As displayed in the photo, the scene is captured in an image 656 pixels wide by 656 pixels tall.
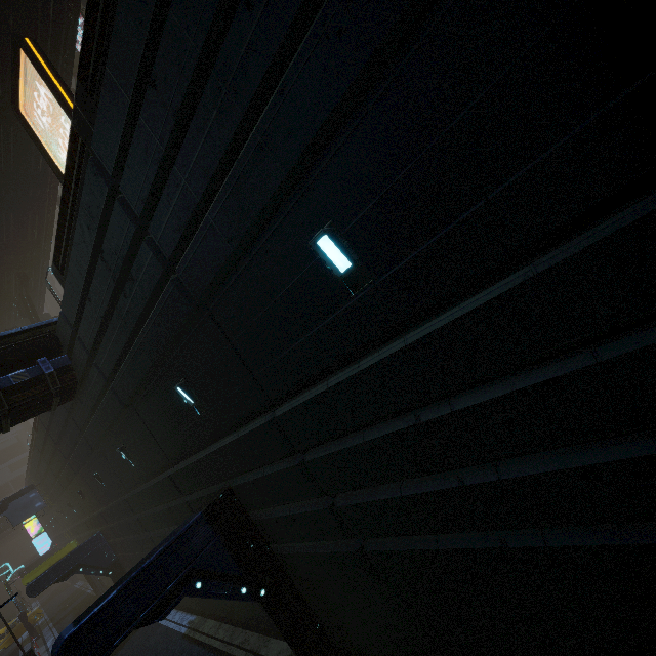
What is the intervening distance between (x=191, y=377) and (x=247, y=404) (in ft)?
5.84

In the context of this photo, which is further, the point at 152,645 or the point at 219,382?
the point at 152,645

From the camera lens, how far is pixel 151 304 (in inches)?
276

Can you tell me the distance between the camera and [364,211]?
3818mm

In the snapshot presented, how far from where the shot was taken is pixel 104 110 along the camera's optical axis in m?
5.46

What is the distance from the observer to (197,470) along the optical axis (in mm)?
8539

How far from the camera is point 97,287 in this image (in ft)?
26.2

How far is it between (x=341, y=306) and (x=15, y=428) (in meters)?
107

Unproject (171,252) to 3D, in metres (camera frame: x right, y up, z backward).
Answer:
(-2.77, 1.34, -5.82)

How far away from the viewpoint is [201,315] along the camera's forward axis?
6359 millimetres

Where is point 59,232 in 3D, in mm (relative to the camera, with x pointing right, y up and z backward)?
(-7495, 2680, -9172)

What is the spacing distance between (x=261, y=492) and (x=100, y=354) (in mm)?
6263

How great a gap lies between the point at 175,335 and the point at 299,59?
5345 millimetres

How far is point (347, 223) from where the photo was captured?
3.99 m

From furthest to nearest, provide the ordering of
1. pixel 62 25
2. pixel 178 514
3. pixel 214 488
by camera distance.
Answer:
1. pixel 62 25
2. pixel 178 514
3. pixel 214 488

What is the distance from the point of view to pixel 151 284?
6.57 metres

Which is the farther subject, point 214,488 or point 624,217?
point 214,488

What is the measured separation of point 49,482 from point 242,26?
31.5 meters

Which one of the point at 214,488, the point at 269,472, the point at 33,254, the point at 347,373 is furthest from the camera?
the point at 33,254

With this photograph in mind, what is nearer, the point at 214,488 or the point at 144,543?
the point at 214,488

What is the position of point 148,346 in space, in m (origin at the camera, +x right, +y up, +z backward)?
(-4.17, -0.44, -7.61)

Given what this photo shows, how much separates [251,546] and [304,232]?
7.05 meters

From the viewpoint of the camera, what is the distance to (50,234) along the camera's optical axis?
76.7ft
